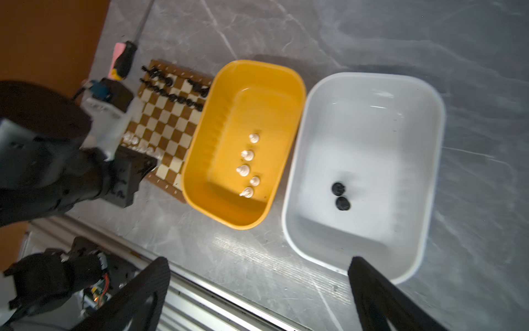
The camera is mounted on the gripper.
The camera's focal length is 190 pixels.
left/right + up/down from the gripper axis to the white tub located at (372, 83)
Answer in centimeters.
The gripper should go 16.1 centimeters right and 6.0 centimeters up.

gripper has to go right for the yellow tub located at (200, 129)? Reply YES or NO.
NO

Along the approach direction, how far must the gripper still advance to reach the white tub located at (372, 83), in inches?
Around 8.3 inches to go.

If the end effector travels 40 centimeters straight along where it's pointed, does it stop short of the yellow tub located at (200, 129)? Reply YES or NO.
NO

